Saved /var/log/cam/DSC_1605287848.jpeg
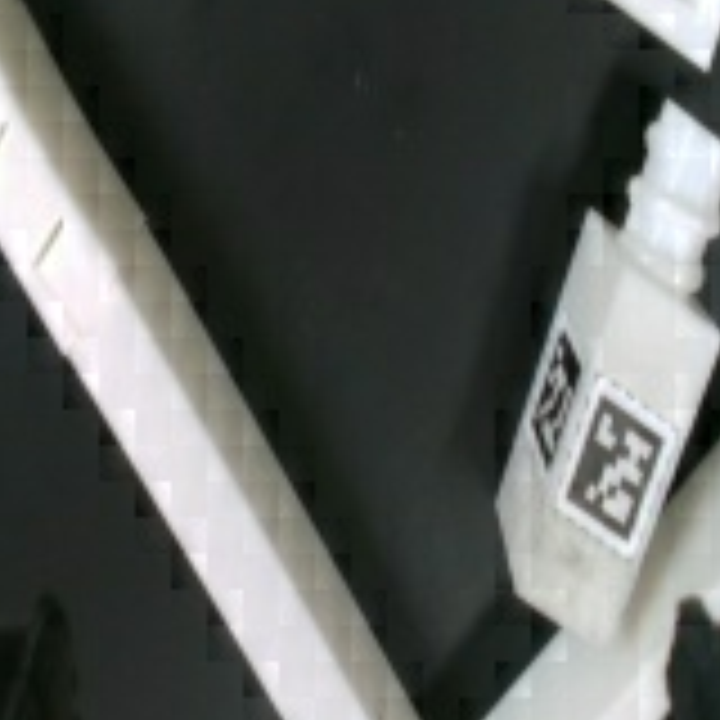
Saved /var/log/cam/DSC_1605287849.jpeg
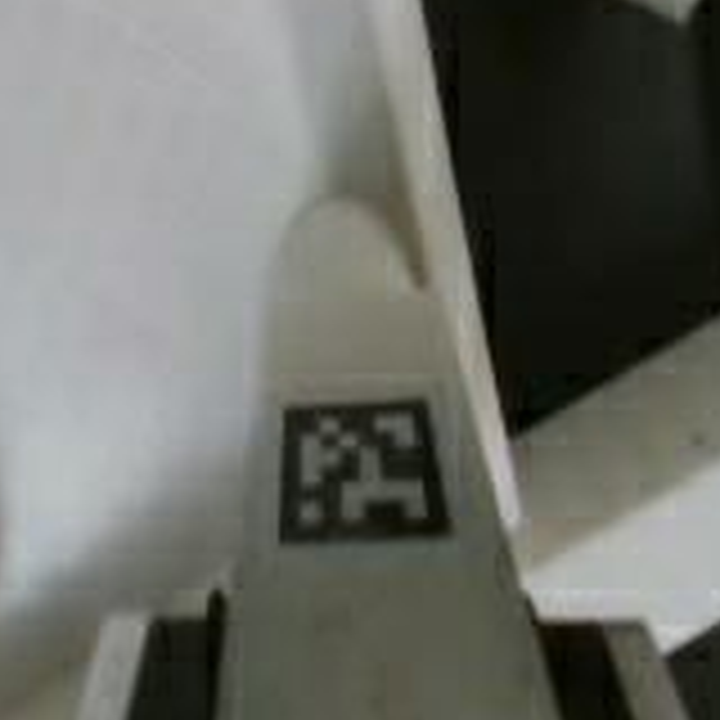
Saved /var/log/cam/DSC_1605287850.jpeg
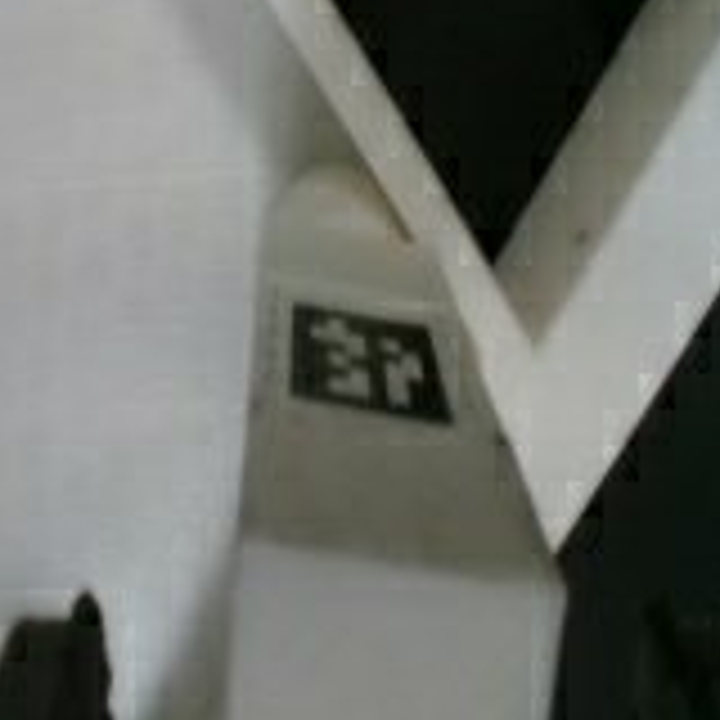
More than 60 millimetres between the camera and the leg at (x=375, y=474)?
Yep.

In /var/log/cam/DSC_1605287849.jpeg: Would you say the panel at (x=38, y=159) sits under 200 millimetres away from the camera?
Yep.

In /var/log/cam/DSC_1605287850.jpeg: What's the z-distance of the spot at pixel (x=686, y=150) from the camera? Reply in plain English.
The spot at pixel (x=686, y=150) sits about 126 millimetres away.

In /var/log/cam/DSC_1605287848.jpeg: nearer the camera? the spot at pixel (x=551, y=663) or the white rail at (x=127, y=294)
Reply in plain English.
The white rail at (x=127, y=294).

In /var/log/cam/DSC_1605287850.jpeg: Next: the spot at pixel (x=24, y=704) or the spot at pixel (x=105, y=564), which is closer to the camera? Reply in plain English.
the spot at pixel (x=24, y=704)

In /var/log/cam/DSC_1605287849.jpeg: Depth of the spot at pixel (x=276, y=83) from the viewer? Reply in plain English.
142 millimetres from the camera.

